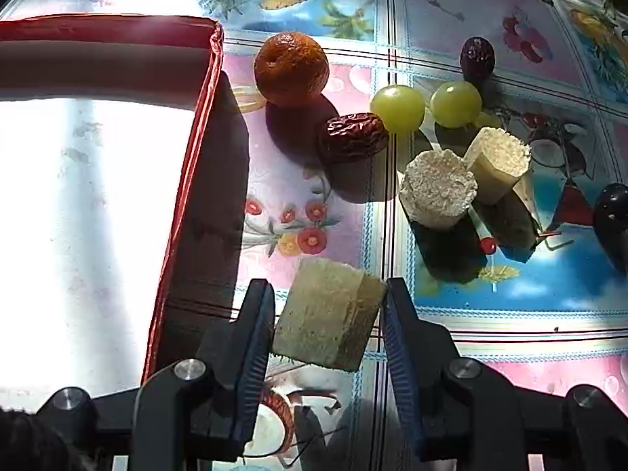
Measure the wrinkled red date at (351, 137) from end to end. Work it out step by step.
Real size ≈ 3.1 cm
Opposite edges: (317, 144), (386, 130)
Size in the image = √((386 − 317)² + (144 − 130)²) = 70 px
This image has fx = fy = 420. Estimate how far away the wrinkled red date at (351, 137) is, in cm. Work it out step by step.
Distance from the camera = focal length × real size / size in the image = 420 × 3.1 / 70 = 18.6 cm
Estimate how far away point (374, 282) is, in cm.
11.1
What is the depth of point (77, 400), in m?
0.064
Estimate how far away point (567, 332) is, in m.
0.160
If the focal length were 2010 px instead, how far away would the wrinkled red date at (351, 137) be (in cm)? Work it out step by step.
Distance from the camera = focal length × real size / size in the image = 2010 × 3.1 / 70 = 89.0 cm
